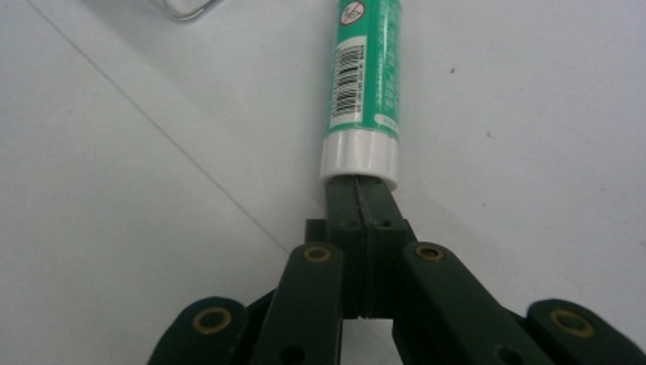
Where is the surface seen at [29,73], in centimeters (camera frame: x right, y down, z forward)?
(-11.8, -4.4, 13.3)

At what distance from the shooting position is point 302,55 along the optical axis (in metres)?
0.14

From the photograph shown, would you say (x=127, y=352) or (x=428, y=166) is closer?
(x=127, y=352)

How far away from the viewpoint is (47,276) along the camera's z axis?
0.11m

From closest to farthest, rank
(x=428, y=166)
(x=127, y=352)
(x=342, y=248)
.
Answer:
1. (x=342, y=248)
2. (x=127, y=352)
3. (x=428, y=166)

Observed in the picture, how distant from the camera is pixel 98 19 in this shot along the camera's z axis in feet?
0.47

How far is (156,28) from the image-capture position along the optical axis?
141 mm

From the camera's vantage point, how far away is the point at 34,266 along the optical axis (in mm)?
110

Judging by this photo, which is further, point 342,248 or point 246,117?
point 246,117

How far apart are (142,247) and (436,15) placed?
0.15 metres

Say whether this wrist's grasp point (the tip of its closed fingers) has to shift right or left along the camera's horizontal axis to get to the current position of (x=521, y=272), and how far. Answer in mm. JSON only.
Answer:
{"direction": "right", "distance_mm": 60}

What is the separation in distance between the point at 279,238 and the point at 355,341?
0.135 feet

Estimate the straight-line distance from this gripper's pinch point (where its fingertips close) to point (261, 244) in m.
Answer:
0.03

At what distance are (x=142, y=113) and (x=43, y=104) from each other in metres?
0.04

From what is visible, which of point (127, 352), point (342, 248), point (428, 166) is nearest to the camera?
point (342, 248)

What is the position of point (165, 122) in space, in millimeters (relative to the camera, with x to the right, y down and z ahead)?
(-61, -24, 128)

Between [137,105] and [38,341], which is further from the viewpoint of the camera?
[137,105]

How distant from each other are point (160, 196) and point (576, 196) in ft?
0.50

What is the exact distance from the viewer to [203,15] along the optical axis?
0.473ft

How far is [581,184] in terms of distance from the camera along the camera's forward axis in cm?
12.4

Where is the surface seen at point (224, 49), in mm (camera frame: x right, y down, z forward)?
(-41, -56, 139)

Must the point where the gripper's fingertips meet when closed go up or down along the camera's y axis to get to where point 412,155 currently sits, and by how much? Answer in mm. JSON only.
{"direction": "up", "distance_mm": 19}

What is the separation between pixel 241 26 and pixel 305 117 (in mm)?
53

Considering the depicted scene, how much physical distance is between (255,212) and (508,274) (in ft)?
0.30

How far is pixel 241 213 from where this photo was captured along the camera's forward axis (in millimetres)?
117

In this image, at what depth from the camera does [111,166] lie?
0.400 ft

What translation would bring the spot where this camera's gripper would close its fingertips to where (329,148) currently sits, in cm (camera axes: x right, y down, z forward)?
(-0.6, -2.0, 0.3)
